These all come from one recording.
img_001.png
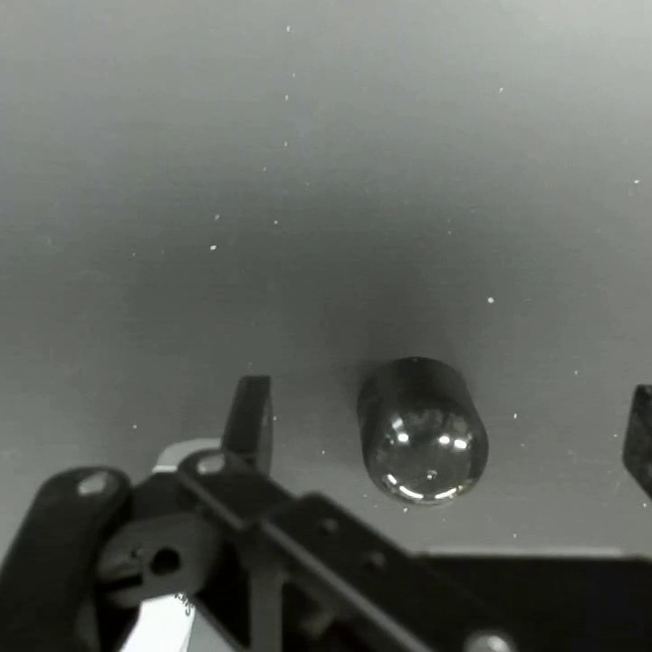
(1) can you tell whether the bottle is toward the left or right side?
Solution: left
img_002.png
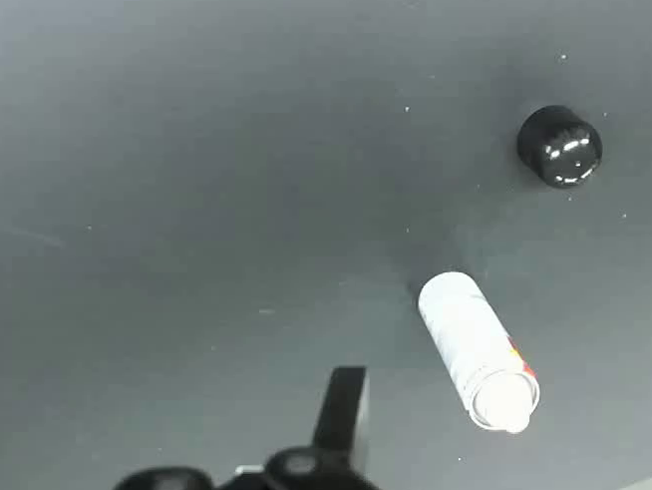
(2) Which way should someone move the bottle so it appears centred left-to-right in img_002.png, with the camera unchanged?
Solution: left
